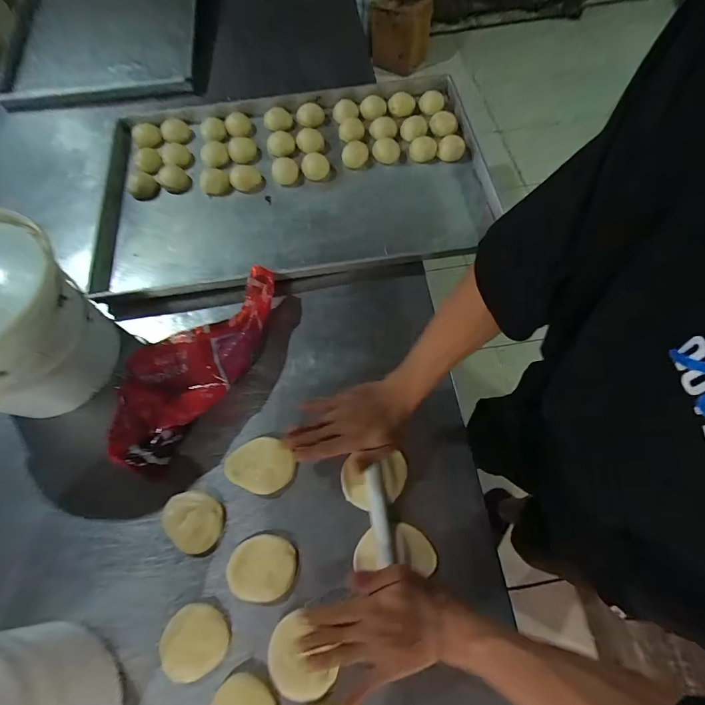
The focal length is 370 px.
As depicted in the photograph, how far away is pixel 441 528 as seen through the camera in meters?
0.491

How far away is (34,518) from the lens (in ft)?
1.681

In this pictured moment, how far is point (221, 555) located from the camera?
478mm

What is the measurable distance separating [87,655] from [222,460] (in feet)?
0.783

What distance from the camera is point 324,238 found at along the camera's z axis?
0.644m

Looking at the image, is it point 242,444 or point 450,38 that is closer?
point 242,444

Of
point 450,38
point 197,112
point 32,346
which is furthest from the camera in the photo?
point 450,38

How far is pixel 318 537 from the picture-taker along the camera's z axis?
491mm

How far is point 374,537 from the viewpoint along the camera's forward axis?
0.465 meters

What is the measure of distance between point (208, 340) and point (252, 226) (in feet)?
0.851

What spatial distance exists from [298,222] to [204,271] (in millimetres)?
187

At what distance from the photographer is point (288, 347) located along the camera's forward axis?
58.8 cm

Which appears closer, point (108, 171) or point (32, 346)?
point (32, 346)

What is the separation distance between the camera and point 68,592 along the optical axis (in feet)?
1.552

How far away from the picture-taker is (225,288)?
63.4 centimetres

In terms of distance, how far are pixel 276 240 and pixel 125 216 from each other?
29.2cm

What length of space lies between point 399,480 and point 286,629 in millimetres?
212

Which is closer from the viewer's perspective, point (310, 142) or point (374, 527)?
point (374, 527)

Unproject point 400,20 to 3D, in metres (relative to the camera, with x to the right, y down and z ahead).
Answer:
(0.236, -1.645, 1.844)

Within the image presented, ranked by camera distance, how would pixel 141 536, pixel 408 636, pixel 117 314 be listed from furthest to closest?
pixel 117 314 > pixel 141 536 > pixel 408 636

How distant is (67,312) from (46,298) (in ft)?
0.091

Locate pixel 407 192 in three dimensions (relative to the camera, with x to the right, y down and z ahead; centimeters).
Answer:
(10.4, -30.3, 70.4)

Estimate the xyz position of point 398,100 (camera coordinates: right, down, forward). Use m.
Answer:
(0.095, -0.526, 0.775)
